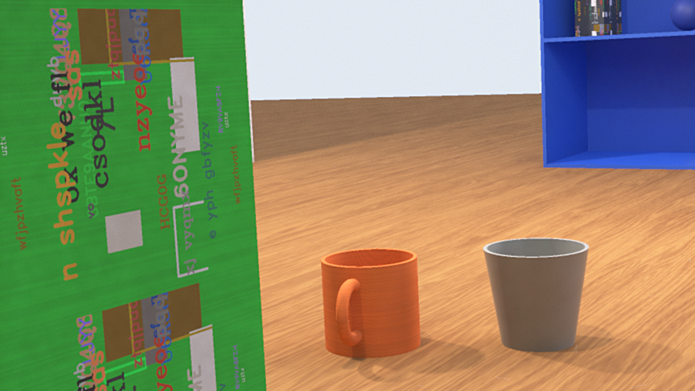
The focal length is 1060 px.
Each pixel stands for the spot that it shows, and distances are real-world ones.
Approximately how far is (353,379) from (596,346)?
0.21 metres

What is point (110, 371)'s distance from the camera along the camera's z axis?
0.45 m

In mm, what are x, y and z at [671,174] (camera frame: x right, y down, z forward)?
(595, -39, 1941)

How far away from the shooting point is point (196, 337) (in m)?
0.49

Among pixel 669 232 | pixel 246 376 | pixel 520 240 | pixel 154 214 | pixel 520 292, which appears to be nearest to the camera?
pixel 154 214

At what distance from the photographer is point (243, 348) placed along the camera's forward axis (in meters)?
0.52

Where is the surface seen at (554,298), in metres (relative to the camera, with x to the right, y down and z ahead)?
(0.167, 0.083, 0.849)

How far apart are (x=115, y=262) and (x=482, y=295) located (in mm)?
664

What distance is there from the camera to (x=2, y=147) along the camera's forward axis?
40.1 cm

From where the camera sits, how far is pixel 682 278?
43.20 inches

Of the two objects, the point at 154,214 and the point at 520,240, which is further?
the point at 520,240

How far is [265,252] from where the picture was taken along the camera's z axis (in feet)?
4.47

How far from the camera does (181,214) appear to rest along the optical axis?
0.48m

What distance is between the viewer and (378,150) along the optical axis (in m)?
2.70

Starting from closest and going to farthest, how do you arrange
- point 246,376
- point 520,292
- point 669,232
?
point 246,376 → point 520,292 → point 669,232

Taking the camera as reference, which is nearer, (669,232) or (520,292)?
(520,292)

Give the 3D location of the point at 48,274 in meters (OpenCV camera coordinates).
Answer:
(-0.119, 0.031, 0.421)

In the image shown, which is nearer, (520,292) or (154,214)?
(154,214)

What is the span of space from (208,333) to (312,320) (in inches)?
19.93

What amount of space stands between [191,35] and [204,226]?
8.8 centimetres

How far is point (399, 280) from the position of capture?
0.87m

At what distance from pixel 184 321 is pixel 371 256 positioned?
463 mm

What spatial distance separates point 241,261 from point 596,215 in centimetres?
109.0
